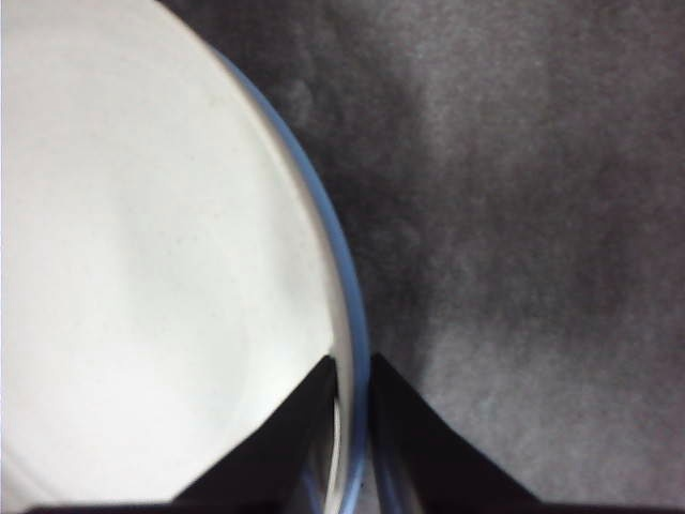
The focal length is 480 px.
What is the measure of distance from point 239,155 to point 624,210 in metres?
0.105

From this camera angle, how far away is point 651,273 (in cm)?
12.0

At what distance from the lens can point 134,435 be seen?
172 mm

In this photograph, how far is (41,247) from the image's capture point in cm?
17.5

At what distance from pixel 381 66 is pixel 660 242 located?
85 millimetres

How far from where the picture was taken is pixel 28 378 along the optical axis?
0.185 m

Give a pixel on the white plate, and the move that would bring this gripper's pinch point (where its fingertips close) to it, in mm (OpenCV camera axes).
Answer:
[151,269], offset (-68, -25, 39)

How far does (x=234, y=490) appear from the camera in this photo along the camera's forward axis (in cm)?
6.9

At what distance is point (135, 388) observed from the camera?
0.558 feet

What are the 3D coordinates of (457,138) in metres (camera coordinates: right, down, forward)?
(0.029, -0.031, 0.130)

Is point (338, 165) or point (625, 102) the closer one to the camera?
point (625, 102)

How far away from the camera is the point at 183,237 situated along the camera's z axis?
15.6cm

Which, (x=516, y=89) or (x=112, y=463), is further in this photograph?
(x=112, y=463)

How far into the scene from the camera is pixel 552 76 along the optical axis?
121 mm

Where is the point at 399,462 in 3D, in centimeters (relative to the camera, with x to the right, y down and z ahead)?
(0.8, 3.5, 8.2)

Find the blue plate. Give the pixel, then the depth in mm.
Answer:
(345,258), 120 mm

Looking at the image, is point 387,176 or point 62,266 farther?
point 62,266
